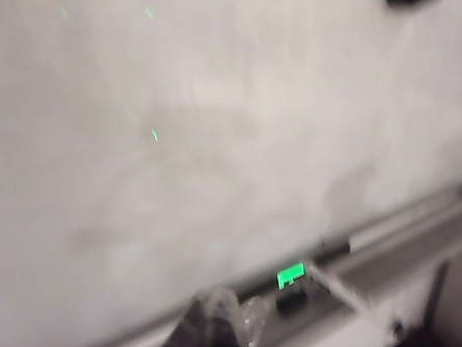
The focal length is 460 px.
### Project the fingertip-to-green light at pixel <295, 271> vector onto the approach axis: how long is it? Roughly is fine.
roughly 315 mm

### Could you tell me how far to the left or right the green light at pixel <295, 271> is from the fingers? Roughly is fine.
right 57 mm

